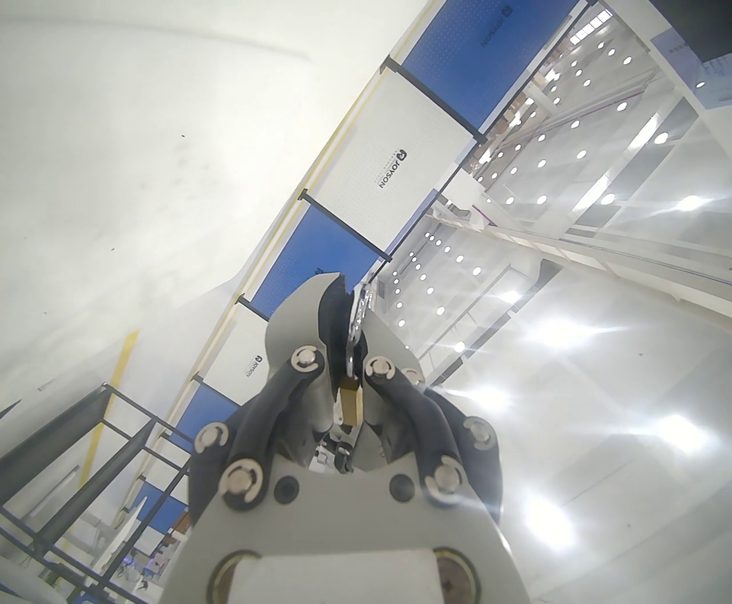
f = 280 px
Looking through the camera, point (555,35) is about 2.11 meters away.
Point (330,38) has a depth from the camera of 0.25 meters.
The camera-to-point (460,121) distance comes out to 2.48 meters.
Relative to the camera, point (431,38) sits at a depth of 2.28 meters.
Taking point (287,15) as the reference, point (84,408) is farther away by 1.41 meters.
